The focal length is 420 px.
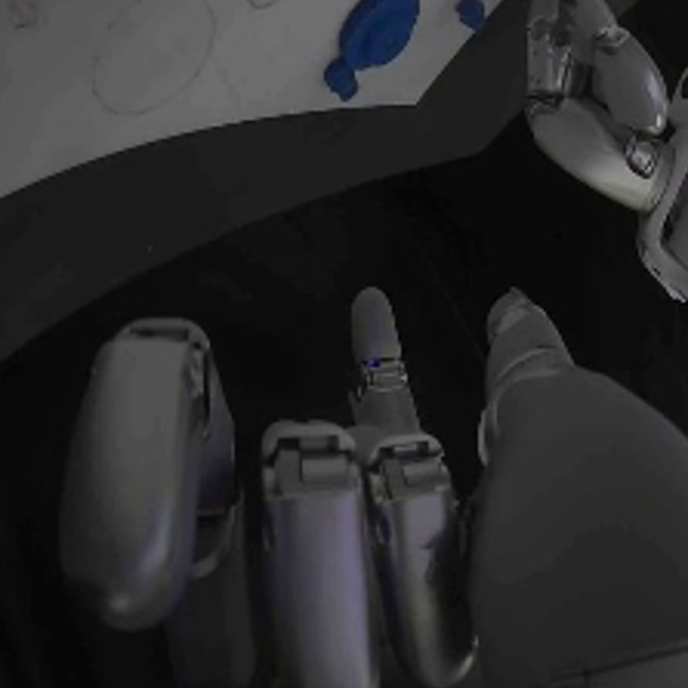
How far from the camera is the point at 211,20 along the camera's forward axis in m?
0.187

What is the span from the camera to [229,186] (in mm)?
337

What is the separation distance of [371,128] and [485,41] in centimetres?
14.4

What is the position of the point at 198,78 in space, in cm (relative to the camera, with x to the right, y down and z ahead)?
(-8.6, -11.5, 21.5)

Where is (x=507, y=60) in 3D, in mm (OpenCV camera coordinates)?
(190, -301, 463)

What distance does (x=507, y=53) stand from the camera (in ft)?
1.451

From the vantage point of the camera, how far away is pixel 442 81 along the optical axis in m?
0.420

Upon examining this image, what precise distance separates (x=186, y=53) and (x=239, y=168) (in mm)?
130

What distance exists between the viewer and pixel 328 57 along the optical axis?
27.3 centimetres

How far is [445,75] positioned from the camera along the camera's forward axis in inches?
16.17

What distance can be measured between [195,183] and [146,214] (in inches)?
1.56

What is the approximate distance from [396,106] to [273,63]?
201mm

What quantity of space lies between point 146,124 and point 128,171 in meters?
0.034

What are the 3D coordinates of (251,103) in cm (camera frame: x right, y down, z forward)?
(-6.7, -12.5, 26.3)

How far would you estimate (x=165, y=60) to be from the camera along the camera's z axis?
0.189 metres

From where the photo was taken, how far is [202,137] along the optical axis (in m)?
0.263

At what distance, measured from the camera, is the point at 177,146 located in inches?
10.01
